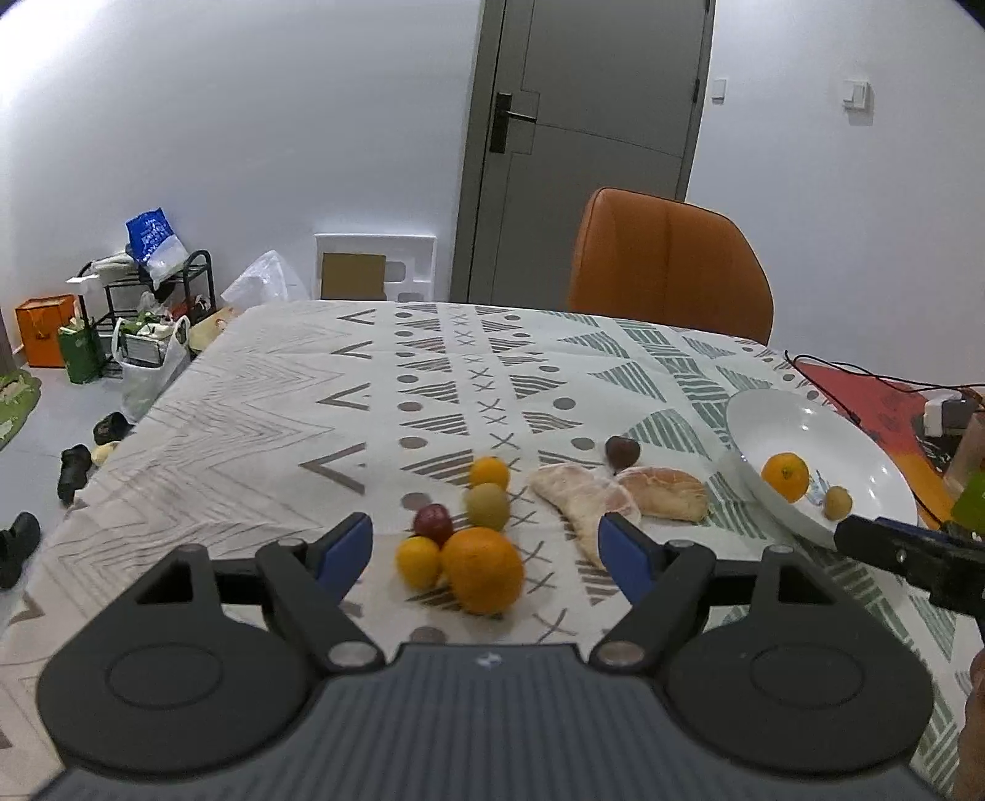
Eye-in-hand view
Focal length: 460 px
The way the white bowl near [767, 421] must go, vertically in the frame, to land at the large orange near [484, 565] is down.
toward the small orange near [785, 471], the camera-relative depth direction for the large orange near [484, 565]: farther
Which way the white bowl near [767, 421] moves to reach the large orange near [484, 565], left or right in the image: left.
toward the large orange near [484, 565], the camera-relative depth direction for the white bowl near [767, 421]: closer
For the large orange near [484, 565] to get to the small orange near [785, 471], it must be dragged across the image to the right.
